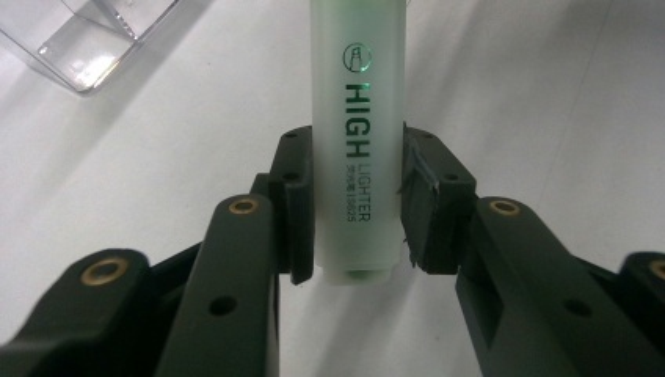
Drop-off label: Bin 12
Find the distance between the spot at pixel (585, 88) and the highlighter near (358, 142). Reply in plain English.
In the real scene, the spot at pixel (585, 88) and the highlighter near (358, 142) are separated by 0.127 m, point to point.
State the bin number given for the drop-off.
Bin 12
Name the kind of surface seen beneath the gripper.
A plain, whitish flat surface
How much extra depth does the spot at pixel (124, 215) have over the highlighter near (358, 142)? Reply in plain English.
The front-to-back separation from the highlighter near (358, 142) back to the spot at pixel (124, 215) is 0.064 m.
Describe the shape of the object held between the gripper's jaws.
It is a long, straight-sided shape like a thick pen.
Checking: how far is the spot at pixel (391, 153) from the spot at pixel (225, 230)? Reply in plain English.
The segment joining the spot at pixel (391, 153) and the spot at pixel (225, 230) has a length of 0.047 m.
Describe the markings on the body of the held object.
It has dark printed lettering running along its length and a small round logo.
Let me know the depth of the spot at pixel (127, 69). Reply in plain English.
The camera sees the spot at pixel (127, 69) at a depth of 0.188 m.
